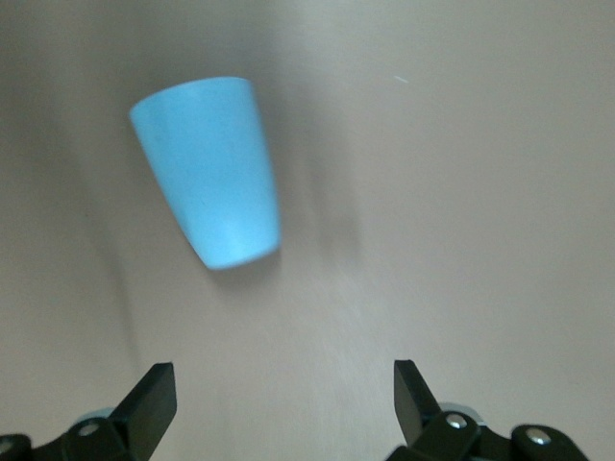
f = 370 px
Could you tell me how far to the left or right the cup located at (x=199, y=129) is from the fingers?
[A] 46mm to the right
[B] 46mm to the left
[B] 46mm to the left
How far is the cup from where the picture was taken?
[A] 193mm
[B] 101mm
[A] 193mm
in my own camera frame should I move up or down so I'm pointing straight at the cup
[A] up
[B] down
[A] up
